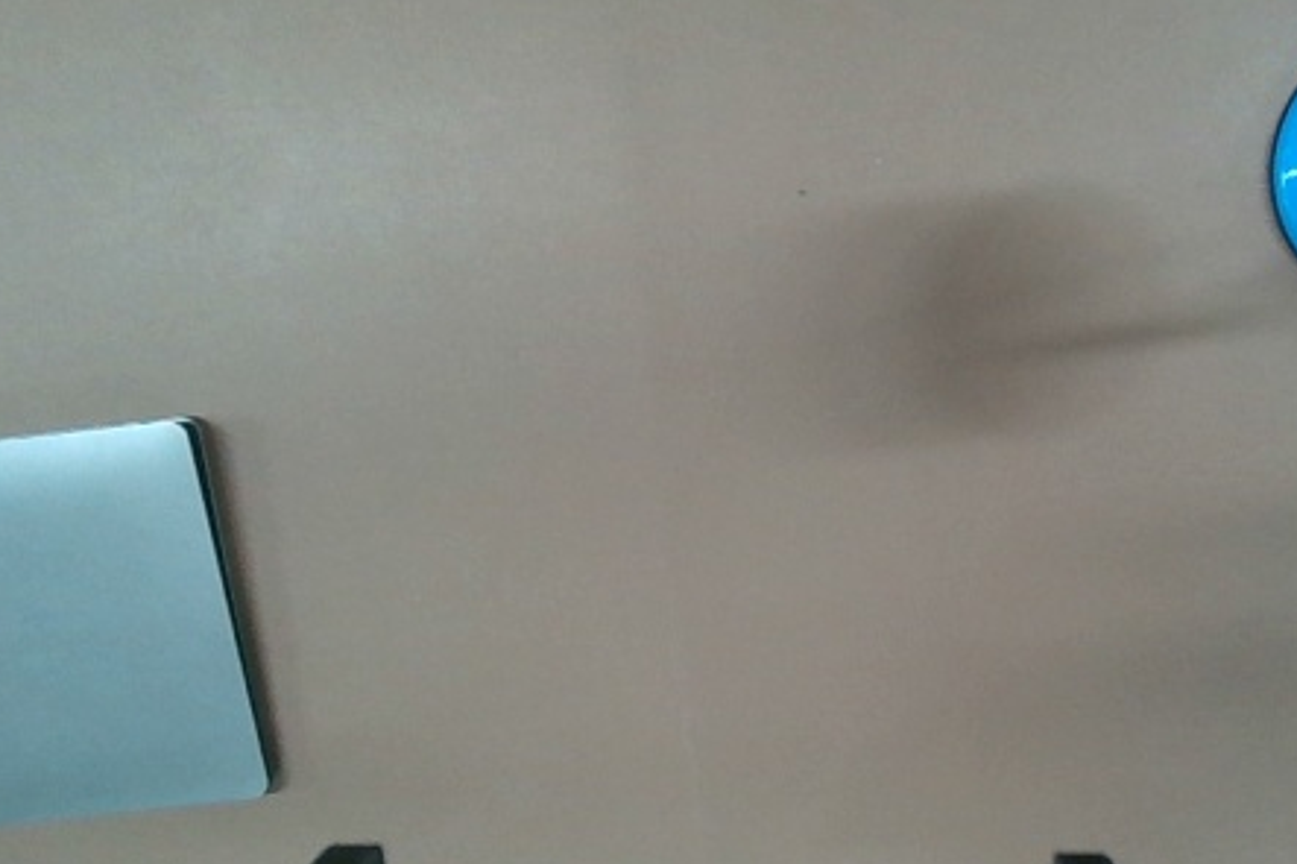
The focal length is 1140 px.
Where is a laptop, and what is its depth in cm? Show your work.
Position in the image: (51, 642)
Edges: (25, 441), (66, 816)
Size in pixels = √((66 − 25)² + (816 − 441)²) = 377 px
Actual size ≈ 20.9 cm
Distance = focal length × actual size / size in pixels = 1140 × 20.9 / 377 = 63.2 cm
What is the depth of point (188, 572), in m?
0.597
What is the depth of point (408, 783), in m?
0.626
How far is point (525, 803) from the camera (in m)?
0.628
